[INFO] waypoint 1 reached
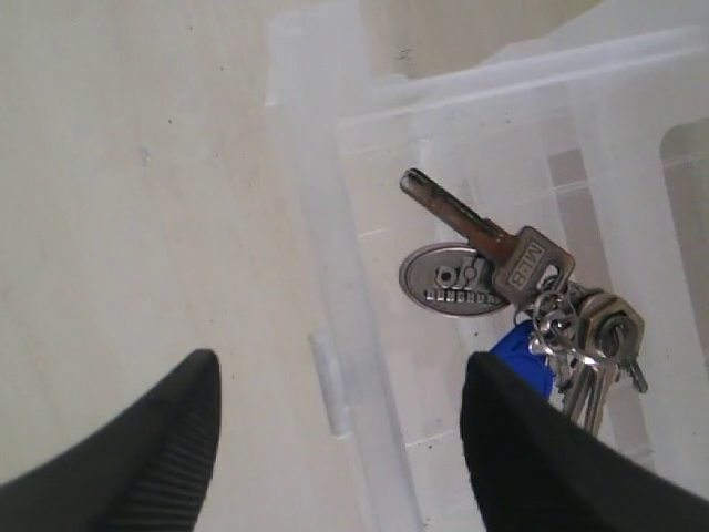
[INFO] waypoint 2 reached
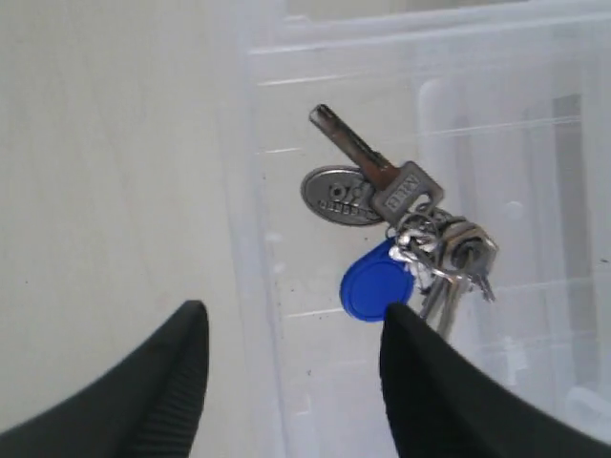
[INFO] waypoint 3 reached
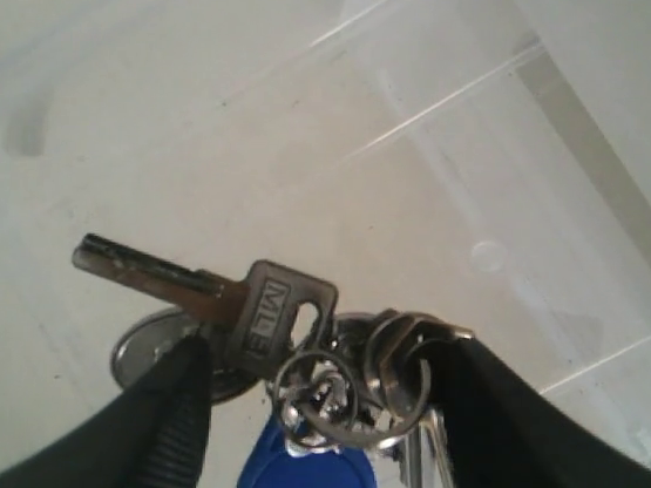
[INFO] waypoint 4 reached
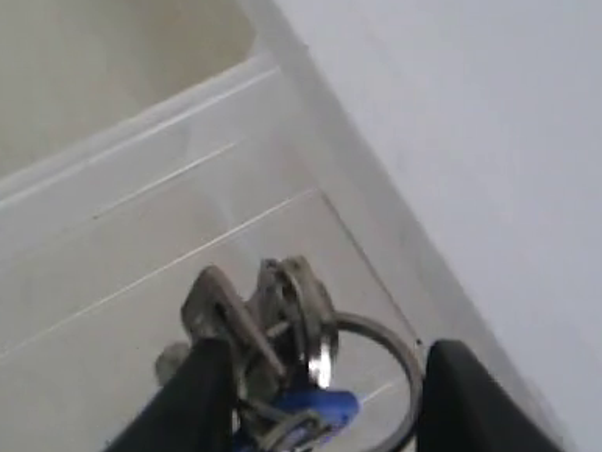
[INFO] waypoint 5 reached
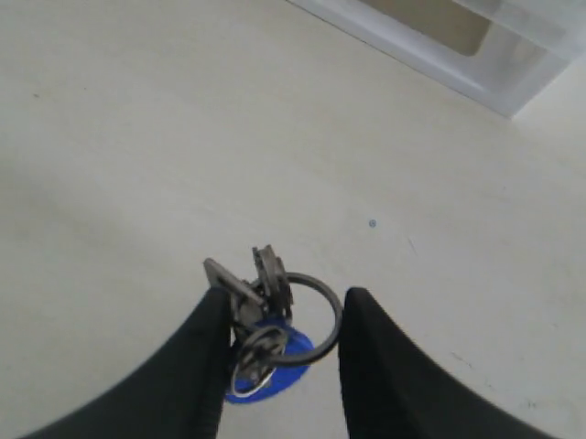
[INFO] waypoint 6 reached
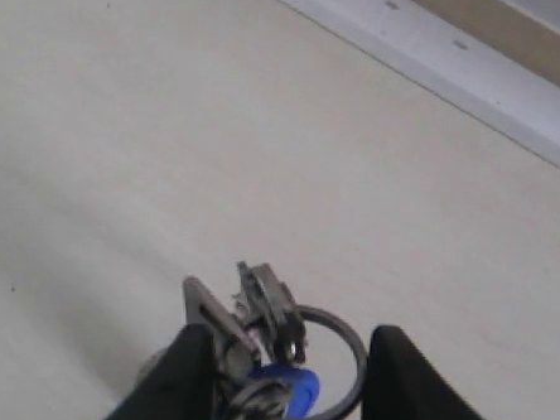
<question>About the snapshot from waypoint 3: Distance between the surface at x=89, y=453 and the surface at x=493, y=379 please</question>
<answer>~0.062 m</answer>
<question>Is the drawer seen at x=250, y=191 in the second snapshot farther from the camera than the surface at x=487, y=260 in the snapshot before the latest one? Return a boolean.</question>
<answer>true</answer>
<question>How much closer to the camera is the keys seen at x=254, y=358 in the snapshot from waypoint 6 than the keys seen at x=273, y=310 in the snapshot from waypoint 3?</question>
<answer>0.025 m</answer>
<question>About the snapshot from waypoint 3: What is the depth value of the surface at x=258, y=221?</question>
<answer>~0.269 m</answer>
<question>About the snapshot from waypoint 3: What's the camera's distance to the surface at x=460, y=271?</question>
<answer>~0.274 m</answer>
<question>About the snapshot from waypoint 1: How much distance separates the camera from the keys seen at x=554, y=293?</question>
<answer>~0.177 m</answer>
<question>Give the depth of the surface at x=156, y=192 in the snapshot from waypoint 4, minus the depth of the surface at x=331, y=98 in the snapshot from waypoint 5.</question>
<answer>0.098 m</answer>
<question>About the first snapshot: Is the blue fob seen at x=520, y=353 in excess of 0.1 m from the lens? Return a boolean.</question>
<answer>true</answer>
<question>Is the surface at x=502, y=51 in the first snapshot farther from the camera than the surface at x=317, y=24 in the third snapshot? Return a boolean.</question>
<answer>true</answer>
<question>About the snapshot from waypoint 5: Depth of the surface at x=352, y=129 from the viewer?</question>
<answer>~0.290 m</answer>
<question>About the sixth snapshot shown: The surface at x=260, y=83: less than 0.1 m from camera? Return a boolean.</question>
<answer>false</answer>
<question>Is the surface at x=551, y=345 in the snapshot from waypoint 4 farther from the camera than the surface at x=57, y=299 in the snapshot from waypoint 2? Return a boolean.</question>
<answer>false</answer>
